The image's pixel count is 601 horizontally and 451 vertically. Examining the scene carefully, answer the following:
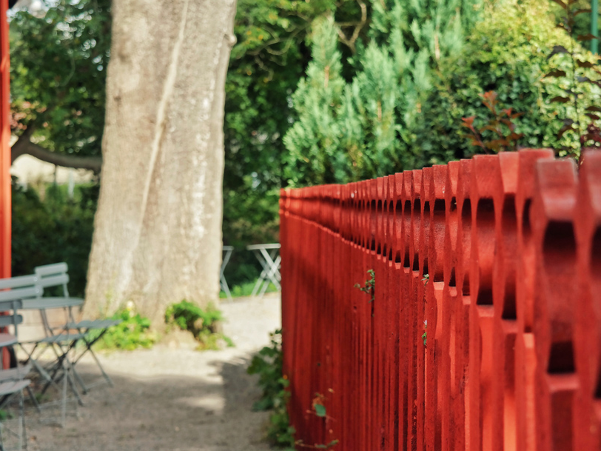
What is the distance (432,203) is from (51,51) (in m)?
16.2

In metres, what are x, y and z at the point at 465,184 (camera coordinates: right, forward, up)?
(0.28, 1.36, 0.07)

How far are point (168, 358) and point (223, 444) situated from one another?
3498 millimetres

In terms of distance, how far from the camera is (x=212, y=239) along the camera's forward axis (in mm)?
10618

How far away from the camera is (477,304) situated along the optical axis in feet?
4.12

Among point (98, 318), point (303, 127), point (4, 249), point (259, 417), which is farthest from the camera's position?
point (303, 127)

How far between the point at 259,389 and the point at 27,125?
12880 mm

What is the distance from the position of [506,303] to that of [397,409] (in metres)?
1.04

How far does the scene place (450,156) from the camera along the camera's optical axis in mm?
7115

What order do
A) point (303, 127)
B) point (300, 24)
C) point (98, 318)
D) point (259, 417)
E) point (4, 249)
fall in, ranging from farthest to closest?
point (300, 24)
point (303, 127)
point (98, 318)
point (4, 249)
point (259, 417)

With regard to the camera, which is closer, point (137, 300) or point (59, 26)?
point (137, 300)

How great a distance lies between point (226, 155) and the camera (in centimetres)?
1943

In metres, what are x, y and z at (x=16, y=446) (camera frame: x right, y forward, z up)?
(-2.12, 5.95, -1.65)

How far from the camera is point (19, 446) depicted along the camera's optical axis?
577 cm

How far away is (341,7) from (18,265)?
9.60 meters

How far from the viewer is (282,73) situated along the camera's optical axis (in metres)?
19.1

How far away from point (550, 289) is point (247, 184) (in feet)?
62.0

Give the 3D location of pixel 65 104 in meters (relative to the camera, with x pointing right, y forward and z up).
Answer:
(-5.26, 17.98, 2.70)

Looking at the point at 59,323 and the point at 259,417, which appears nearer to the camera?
the point at 259,417

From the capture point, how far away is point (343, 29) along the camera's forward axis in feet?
66.2

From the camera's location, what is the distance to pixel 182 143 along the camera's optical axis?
10.3 metres

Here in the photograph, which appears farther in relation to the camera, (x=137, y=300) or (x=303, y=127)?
(x=303, y=127)

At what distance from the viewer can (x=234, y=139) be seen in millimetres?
19264
